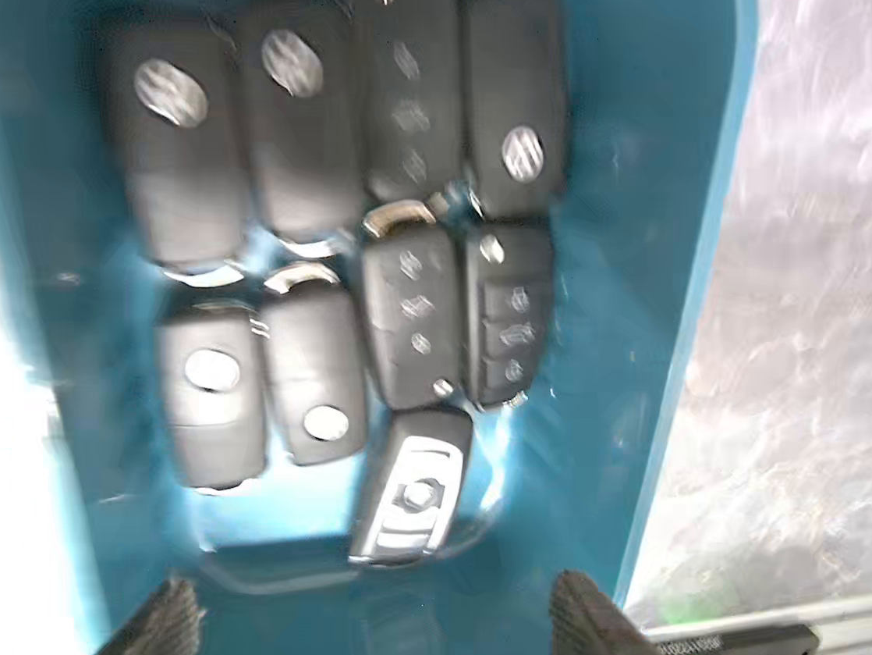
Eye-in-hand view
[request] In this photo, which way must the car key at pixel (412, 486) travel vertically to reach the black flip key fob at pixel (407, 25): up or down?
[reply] up
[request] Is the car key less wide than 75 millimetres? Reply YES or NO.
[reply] YES
